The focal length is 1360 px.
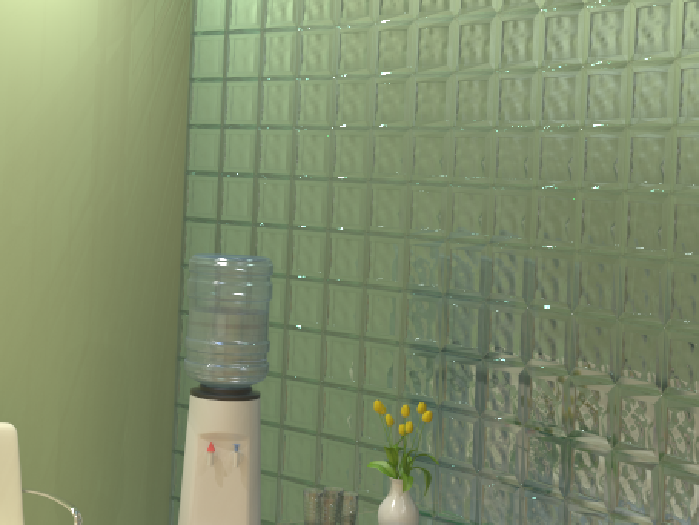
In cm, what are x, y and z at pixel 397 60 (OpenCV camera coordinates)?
(18, -76, 510)

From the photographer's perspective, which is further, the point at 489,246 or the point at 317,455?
the point at 317,455

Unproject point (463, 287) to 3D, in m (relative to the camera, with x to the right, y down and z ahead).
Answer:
(0.40, 0.09, 4.89)

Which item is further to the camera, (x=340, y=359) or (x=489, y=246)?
(x=340, y=359)

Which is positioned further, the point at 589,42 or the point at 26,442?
the point at 26,442

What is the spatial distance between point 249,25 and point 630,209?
1979 mm

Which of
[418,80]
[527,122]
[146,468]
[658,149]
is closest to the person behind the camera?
[658,149]

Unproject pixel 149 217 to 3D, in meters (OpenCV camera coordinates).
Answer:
(-0.84, -0.19, 5.66)

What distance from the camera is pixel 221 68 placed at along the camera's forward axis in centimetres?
568

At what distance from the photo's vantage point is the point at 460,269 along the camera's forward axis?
4903 mm

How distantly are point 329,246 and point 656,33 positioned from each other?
64.6 inches

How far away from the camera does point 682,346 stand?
412cm

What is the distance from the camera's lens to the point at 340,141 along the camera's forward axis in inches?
209

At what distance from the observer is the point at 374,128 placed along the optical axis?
5.18m

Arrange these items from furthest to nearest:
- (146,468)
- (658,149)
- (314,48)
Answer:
(146,468) → (314,48) → (658,149)

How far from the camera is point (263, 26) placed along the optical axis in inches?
218

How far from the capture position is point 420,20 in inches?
198

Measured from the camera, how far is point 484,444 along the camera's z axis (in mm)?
4821

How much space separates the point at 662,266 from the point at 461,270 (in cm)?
89

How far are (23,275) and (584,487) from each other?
2.17 metres

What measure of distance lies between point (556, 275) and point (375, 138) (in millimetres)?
981

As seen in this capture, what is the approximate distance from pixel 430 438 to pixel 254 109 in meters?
1.54

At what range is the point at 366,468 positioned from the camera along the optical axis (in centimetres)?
524
